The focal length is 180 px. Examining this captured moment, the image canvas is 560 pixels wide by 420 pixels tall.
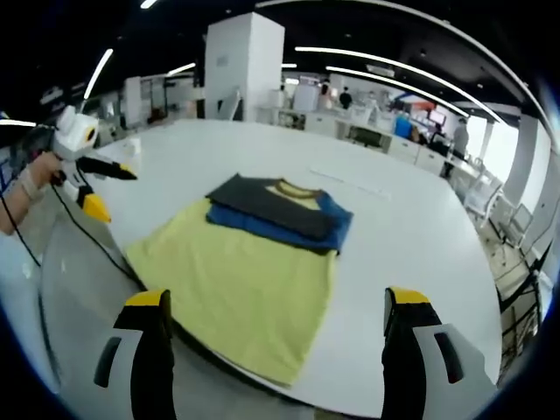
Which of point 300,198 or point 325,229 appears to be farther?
point 300,198

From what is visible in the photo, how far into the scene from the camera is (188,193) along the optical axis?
463mm

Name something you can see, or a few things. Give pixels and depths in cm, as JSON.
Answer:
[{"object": "counter", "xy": [412, 228], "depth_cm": 39.8}, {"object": "yellow shirt", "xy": [236, 281], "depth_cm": 26.8}]

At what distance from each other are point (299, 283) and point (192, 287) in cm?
16.9

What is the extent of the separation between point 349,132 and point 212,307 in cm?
378.9

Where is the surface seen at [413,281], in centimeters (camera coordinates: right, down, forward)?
(26.3, 13.7, 26.7)

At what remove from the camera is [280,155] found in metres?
0.74

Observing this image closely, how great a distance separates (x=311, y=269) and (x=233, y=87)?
314.7cm

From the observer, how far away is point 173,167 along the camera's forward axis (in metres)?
0.61

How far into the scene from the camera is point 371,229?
0.39m

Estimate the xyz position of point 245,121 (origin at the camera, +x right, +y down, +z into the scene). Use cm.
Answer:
(-50.8, -144.3, 273.3)

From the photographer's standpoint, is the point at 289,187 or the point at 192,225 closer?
the point at 192,225

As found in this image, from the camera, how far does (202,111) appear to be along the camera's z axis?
10.198ft

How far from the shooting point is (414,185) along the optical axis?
0.64m

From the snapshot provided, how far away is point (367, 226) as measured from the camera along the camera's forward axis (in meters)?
0.40

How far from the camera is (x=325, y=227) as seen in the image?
38.1cm

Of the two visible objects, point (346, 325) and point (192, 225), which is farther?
point (192, 225)

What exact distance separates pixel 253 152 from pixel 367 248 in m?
0.59
